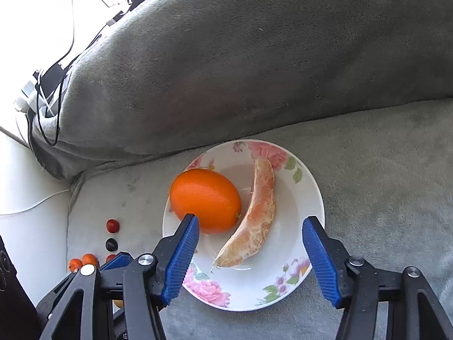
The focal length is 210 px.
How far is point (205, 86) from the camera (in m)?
0.191
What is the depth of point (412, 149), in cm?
18.0
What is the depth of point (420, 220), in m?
0.153
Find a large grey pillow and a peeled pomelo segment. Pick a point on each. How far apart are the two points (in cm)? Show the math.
Large grey pillow: pixel (282, 63), depth ≈ 16.7 cm
Peeled pomelo segment: pixel (255, 220), depth ≈ 19.0 cm
Offset across the image ≈ 14.2 cm
Depth offset = 19.0 - 16.7 = 2.3 cm
Straight-line distance = sqrt(offset across the image^2 + depth offset^2) = sqrt(14.2^2 + 2.3^2) = 14.4 cm
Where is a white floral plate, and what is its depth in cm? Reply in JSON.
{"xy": [311, 189], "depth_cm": 18.6}
